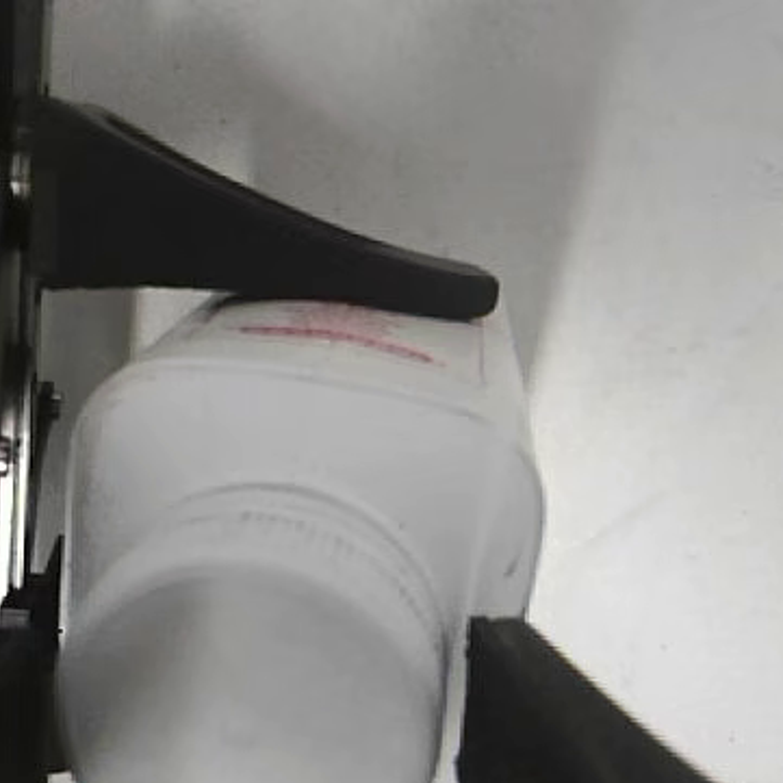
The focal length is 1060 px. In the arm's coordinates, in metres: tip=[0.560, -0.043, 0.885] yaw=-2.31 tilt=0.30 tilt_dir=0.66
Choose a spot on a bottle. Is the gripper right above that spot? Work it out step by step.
Bottle: pixel (306, 482)
Spot straight below the gripper: (254, 704)
Error right in the image ≈ 0.003 m
Error up in the image ≈ 0.023 m
Image right, in the arm's axes = (cos(yaw), sin(yaw)) = (cos(-2.31), sin(-2.31)) = (-0.674, -0.739)
Image up, in the arm's axes = (-sin(yaw), cos(yaw)) = (0.739, -0.674)
Move = error right * image right + error up * image up = 0.003 * (-0.674, -0.739) + 0.023 * (0.739, -0.674) = (0.015, -0.018) m
New position = tip + move = (0.560, -0.043) + (0.015, -0.018) = (0.575, -0.061) m
Distance to move = sqrt(0.015^2 + (-0.018)^2) = 0.023 m
Lined up (within 0.02 m)? 0.023 >= 0.02, so no
